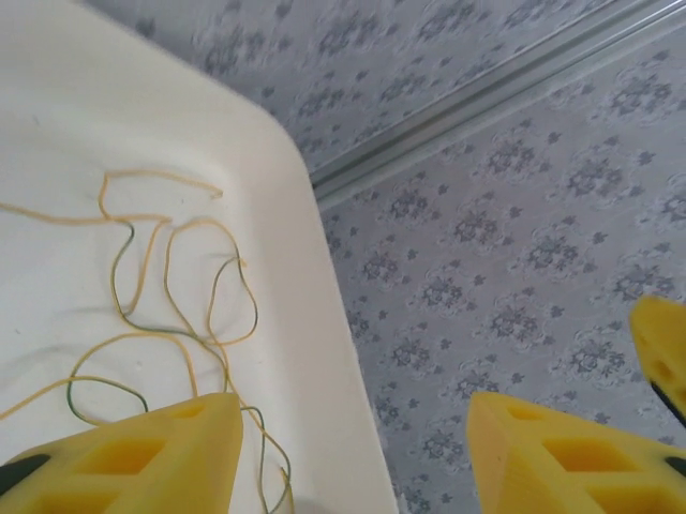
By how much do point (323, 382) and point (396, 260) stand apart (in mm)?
236

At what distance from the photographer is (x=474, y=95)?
45.7cm

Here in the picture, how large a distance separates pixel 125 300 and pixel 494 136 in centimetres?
40.7

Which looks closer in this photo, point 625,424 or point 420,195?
point 625,424

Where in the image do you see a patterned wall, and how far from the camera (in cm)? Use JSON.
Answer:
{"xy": [516, 246], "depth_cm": 46.4}

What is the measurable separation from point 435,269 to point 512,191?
0.408 feet

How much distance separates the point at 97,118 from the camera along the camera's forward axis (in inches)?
10.89

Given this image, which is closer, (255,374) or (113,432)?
(113,432)

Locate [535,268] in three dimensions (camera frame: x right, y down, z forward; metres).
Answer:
(0.203, 0.011, 0.454)

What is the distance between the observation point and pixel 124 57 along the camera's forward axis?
24.9cm

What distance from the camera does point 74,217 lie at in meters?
0.251

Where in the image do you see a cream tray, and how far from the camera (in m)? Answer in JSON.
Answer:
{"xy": [86, 107], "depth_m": 0.267}

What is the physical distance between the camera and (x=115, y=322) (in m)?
0.250

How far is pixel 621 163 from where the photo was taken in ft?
1.366

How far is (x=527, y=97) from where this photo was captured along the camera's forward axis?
17.75 inches

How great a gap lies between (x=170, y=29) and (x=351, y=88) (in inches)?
6.82

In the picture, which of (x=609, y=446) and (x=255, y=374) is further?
(x=255, y=374)

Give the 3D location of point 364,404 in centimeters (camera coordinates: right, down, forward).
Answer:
(1.3, 11.0, 31.4)

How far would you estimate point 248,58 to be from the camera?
309 mm
